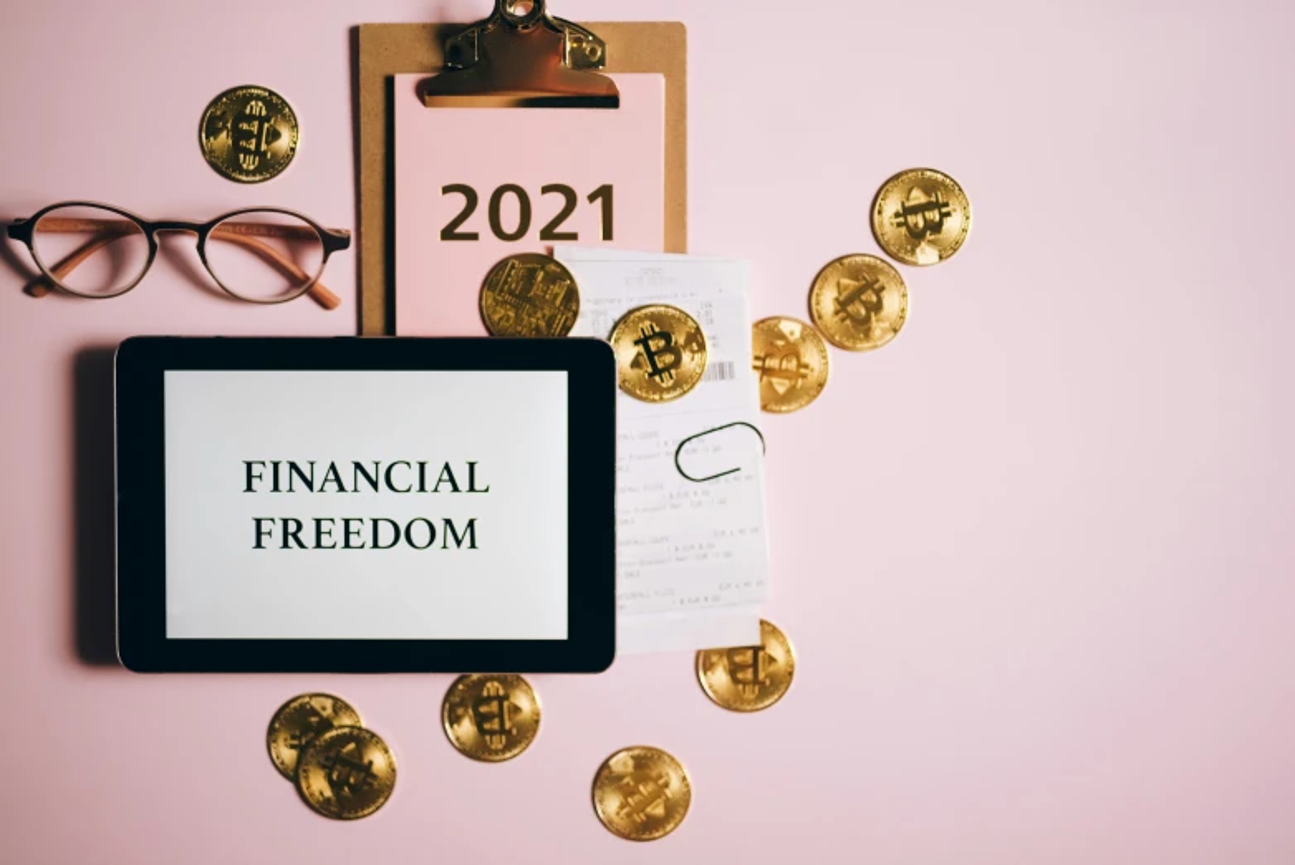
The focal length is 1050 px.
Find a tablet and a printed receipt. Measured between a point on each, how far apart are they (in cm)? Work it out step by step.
Tablet: pixel (365, 502), depth ~ 41.9 cm
Printed receipt: pixel (661, 506), depth ~ 42.9 cm
Gap in the image plane ~ 11.8 cm
Depth gap = 42.9 - 41.9 = 1.0 cm
Straight-line distance = sqrt(gap in the image plane**2 + depth gap**2) = sqrt(11.8**2 + 1.0**2) = 11.8 cm
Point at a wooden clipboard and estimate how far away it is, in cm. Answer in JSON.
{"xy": [433, 58], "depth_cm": 41.9}
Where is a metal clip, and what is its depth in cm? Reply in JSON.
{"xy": [709, 433], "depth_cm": 42.8}
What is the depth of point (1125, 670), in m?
0.443
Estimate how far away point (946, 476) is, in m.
0.435
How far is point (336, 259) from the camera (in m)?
0.427
